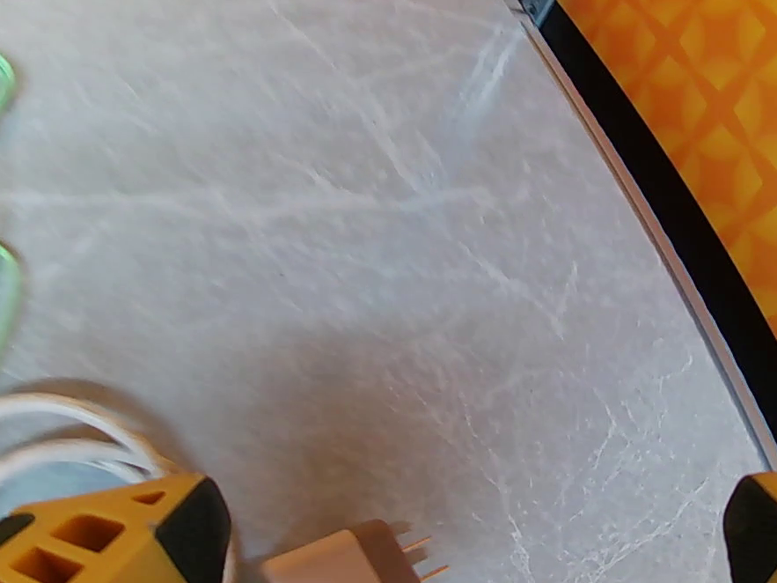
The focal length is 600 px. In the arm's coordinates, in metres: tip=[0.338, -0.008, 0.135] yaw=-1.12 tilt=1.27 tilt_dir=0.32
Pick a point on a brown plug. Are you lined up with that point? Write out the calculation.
Brown plug: pixel (347, 572)
Spot straight below the gripper: (347, 566)
Gap right in the picture ≈ 0.000 m
Gap up in the picture ≈ -0.002 m
Picture right, in the arm's axes = (cos(yaw), sin(yaw)) = (cos(-1.12), sin(-1.12)) = (0.436, -0.900)
Picture up, in the arm's axes = (-sin(yaw), cos(yaw)) = (0.900, 0.436)
Move = gap right · picture right + gap up · picture up = 0.000 · (0.436, -0.900) + (-0.002) · (0.900, 0.436) = (-0.002, -0.001) m
Goal = tip + move = (0.338, -0.008) + (-0.002, -0.001) = (0.336, -0.009) m
Distance to move = √((-0.002)² + (-0.001)²) = 0.002 m
Lined up (within 0.02 m)? 0.002 < 0.02, so yes
